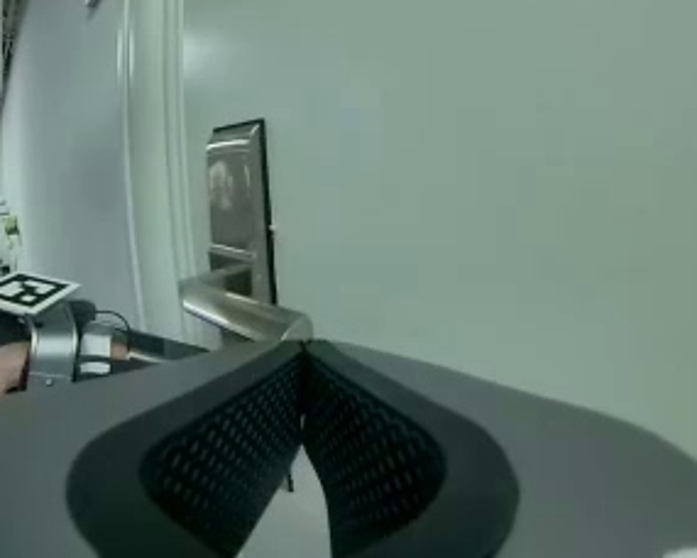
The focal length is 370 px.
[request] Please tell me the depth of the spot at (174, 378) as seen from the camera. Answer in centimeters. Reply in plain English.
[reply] Relative to the camera, the spot at (174, 378) sits at a depth of 8.6 centimetres.
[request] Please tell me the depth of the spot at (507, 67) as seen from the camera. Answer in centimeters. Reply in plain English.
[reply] Relative to the camera, the spot at (507, 67) sits at a depth of 14.3 centimetres.
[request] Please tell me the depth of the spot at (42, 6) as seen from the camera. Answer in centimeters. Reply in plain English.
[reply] Relative to the camera, the spot at (42, 6) sits at a depth of 78.6 centimetres.
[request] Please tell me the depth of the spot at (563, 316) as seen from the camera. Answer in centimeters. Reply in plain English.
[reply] Relative to the camera, the spot at (563, 316) sits at a depth of 16.4 centimetres.
